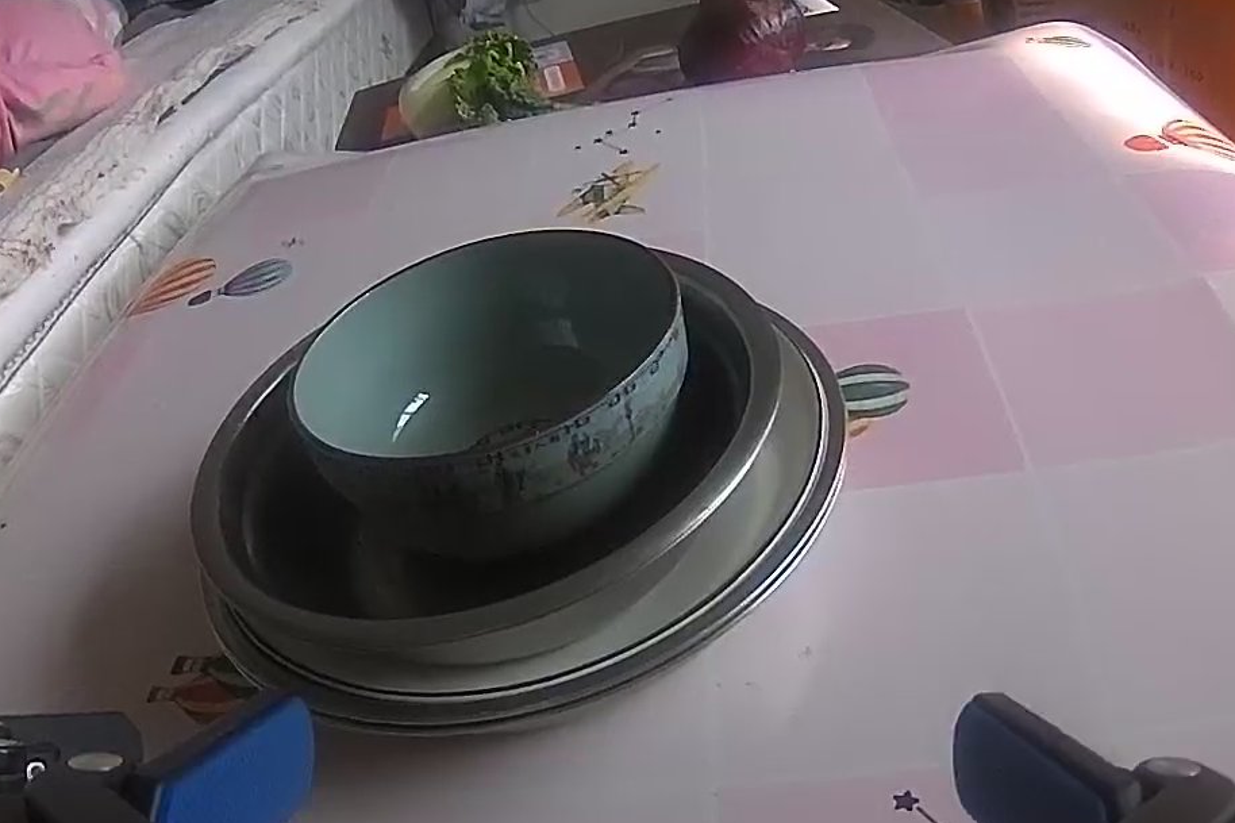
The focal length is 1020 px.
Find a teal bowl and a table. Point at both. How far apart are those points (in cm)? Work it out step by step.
Teal bowl: at (501, 387), depth ≈ 31.5 cm
Table: at (1089, 454), depth ≈ 29.5 cm
Difference across the image ≈ 18.5 cm
Depth difference = 31.5 - 29.5 = 2.0 cm
Total distance = sqrt(difference across the image^2 + depth difference^2) = sqrt(18.5^2 + 2.0^2) = 18.6 cm
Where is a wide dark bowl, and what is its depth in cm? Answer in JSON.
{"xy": [346, 576], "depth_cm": 28.0}
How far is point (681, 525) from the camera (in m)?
0.227
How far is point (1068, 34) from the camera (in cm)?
64.1
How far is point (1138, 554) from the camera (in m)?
0.261
